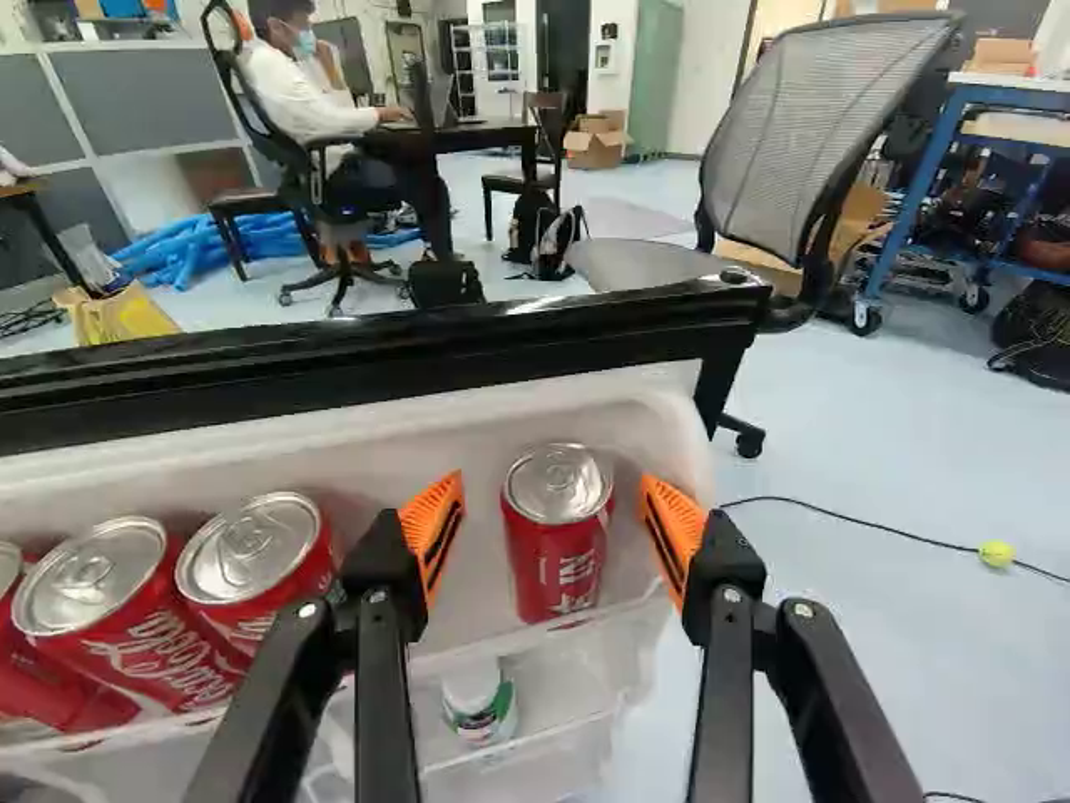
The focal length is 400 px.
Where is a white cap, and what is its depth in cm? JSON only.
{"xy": [478, 690], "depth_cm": 27.4}
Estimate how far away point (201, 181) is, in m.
2.664
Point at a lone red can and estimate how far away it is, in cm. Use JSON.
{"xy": [557, 569], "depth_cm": 19.7}
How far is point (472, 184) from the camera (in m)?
4.644
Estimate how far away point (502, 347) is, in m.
0.177
